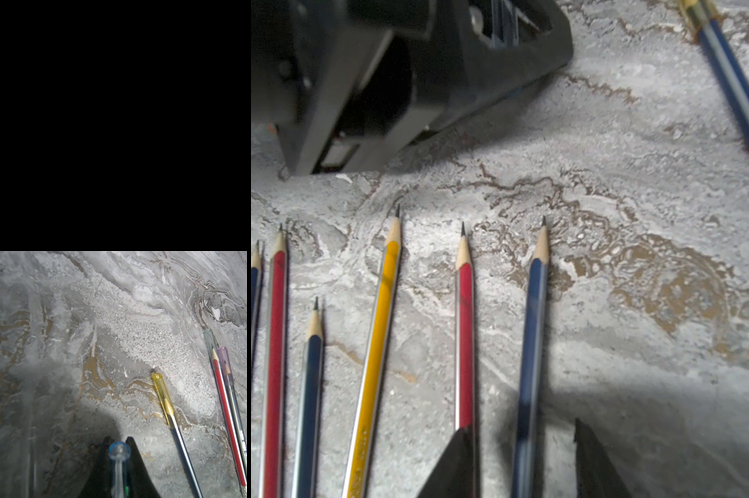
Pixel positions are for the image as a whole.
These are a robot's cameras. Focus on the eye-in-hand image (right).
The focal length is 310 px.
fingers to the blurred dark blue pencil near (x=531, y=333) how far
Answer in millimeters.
approx 34 mm
